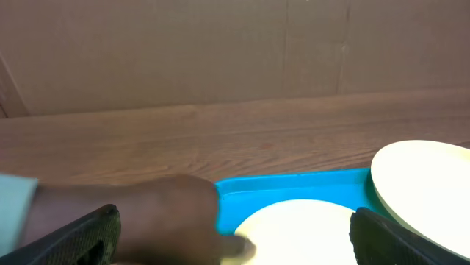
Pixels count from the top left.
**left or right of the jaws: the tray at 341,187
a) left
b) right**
b)

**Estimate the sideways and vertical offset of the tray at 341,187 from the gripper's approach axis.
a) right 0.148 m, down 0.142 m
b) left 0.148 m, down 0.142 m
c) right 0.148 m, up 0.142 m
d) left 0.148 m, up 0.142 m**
a)

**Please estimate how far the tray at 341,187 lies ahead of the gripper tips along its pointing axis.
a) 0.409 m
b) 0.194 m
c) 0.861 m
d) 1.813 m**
b)

